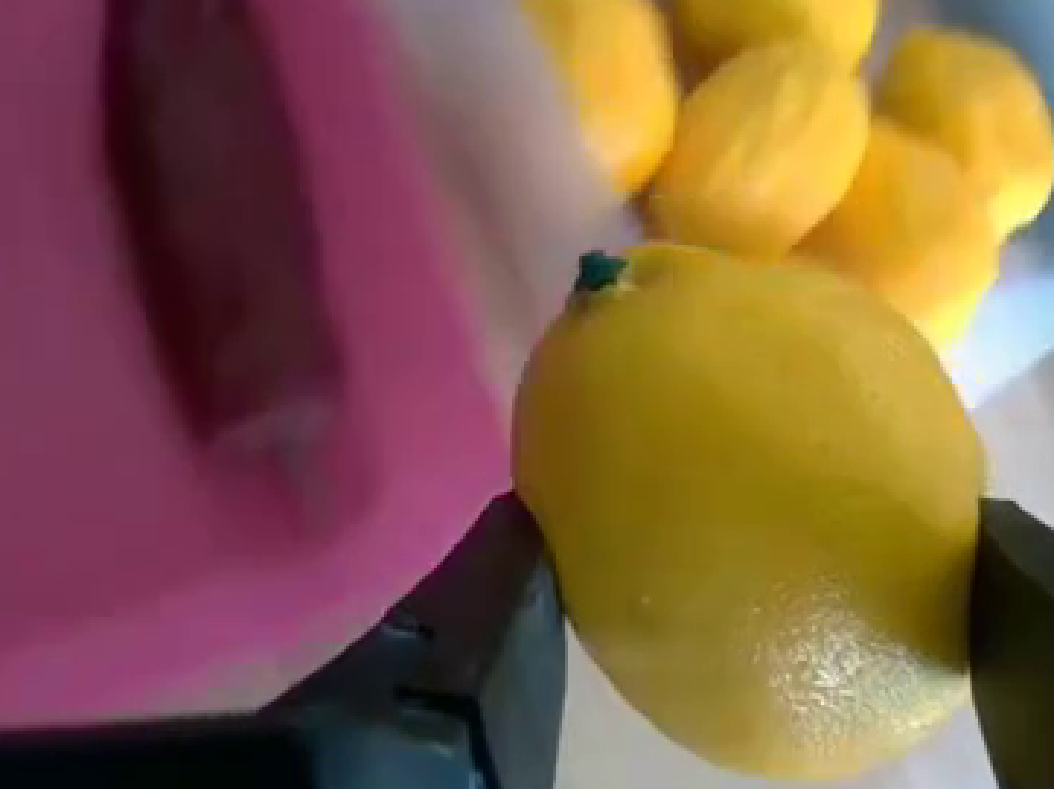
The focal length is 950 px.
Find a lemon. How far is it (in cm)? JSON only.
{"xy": [746, 452], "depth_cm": 8.8}
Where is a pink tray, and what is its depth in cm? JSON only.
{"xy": [16, 569], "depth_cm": 19.0}
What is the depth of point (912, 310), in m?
0.265
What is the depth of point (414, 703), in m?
0.063
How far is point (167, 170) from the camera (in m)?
0.186
